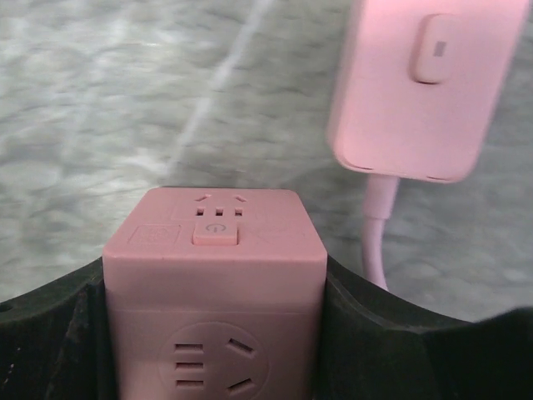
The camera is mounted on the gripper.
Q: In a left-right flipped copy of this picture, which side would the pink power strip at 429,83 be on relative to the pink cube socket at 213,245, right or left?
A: left
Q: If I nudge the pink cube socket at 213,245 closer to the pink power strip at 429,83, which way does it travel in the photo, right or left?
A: right
